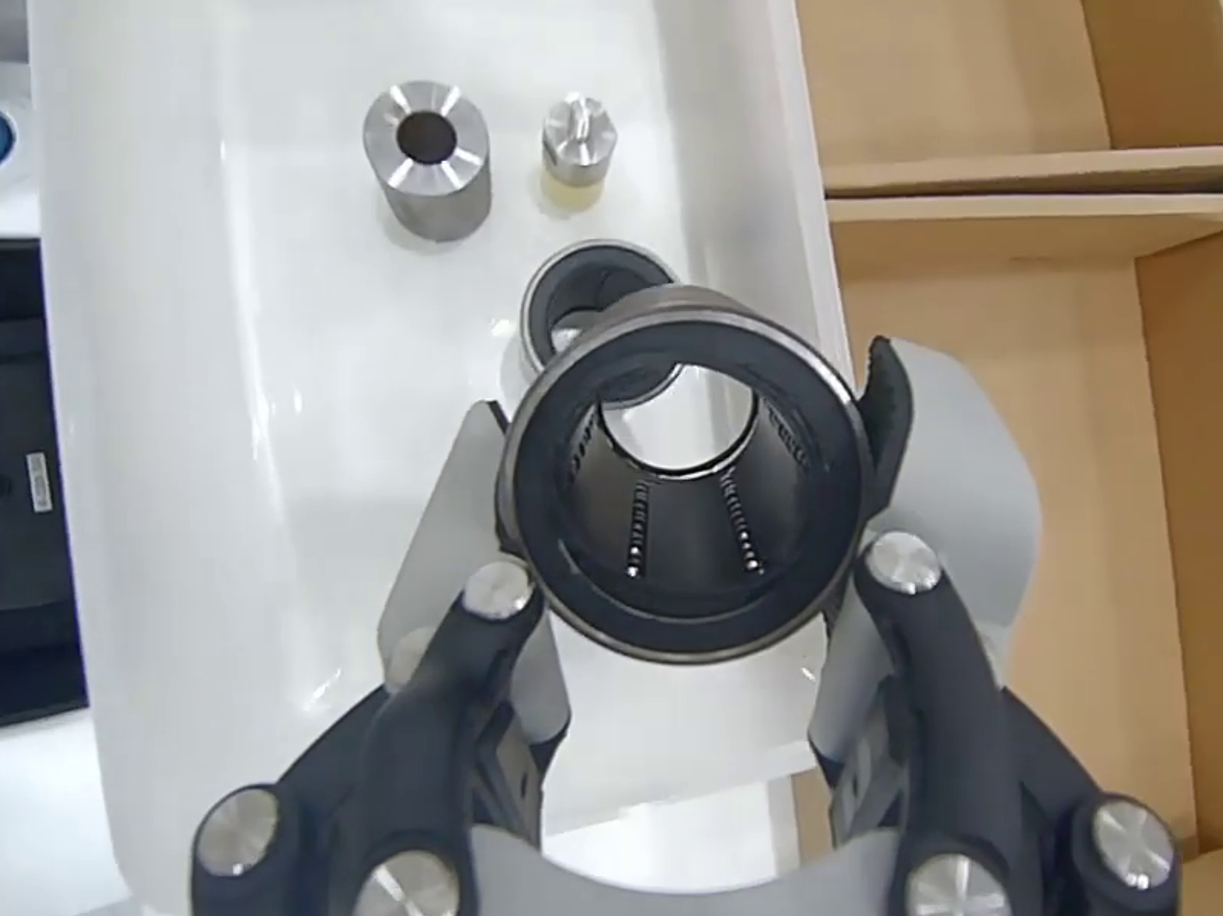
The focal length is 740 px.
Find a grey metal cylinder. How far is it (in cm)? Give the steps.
Pixel: (425, 140)
Opposite edges: (379, 182), (488, 136)
Span in the image = √((488 - 379)² + (182 - 136)²) = 118 px
Physical span ≈ 3.6 cm
Depth = focal length × physical span / span in the image = 740 × 3.6 / 118 = 22.6 cm
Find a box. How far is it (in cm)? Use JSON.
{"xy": [1085, 62], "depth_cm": 35.5}
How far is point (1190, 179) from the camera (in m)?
0.297
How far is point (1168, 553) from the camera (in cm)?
35.1
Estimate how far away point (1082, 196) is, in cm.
27.3
